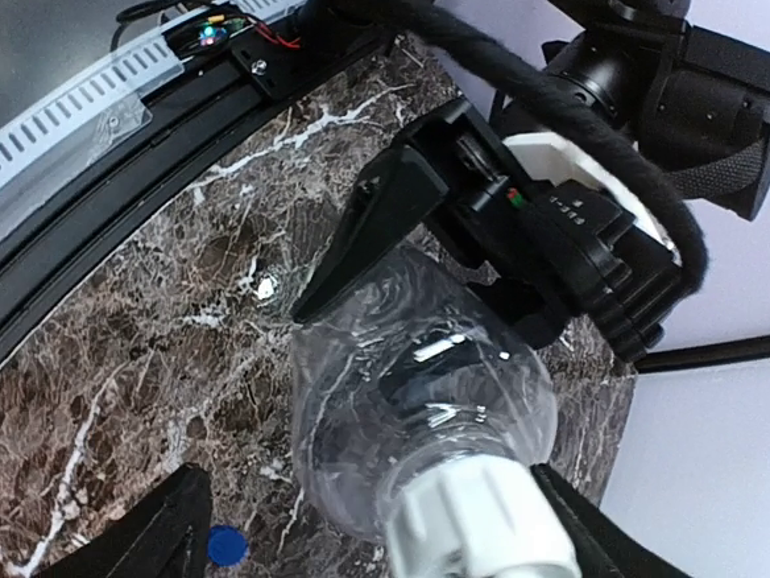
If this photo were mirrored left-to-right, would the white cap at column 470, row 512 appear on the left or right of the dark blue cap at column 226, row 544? left
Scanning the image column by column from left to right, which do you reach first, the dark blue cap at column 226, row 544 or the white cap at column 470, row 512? the dark blue cap
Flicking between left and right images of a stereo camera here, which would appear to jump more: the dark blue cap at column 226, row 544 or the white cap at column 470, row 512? the white cap
